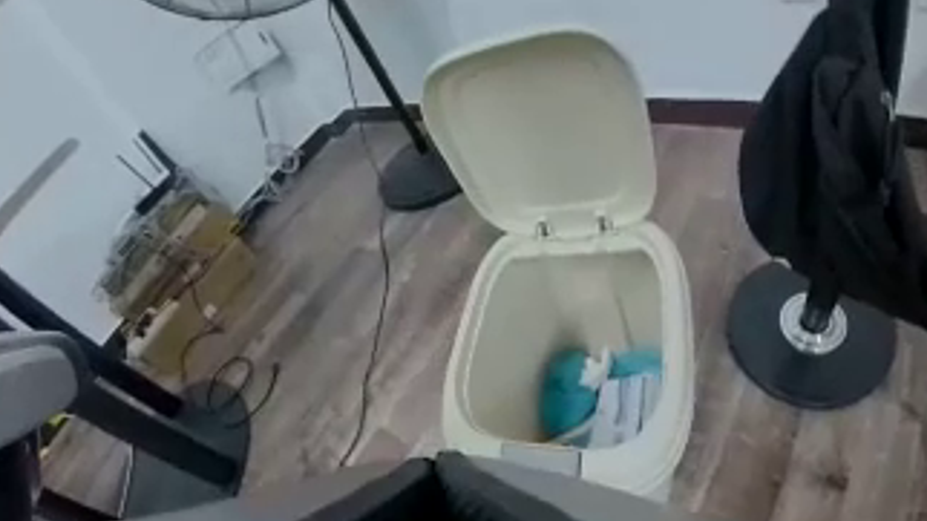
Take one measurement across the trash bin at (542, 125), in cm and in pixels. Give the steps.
Actual size ~ 21.8 cm
Opposite edges: (480, 272), (681, 260)
Apparent size = sqrt((681 - 480)**2 + (272 - 260)**2) = 201 px
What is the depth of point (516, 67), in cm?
33.9
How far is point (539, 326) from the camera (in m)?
0.60
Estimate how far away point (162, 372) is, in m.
1.43
